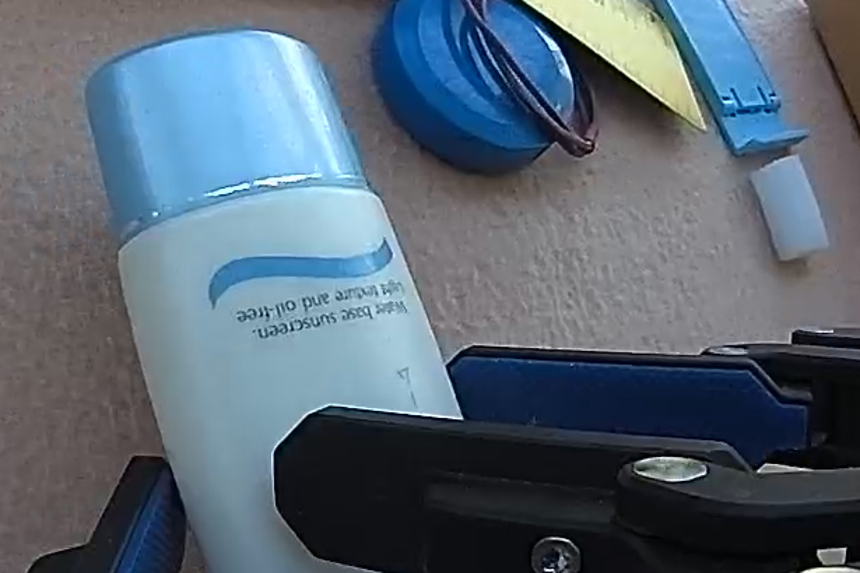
The physical width of the pale blue cap near (x=197, y=118) comes out to 4 centimetres.
From the lens, the bottle near (x=267, y=281) is about 11 centimetres away.
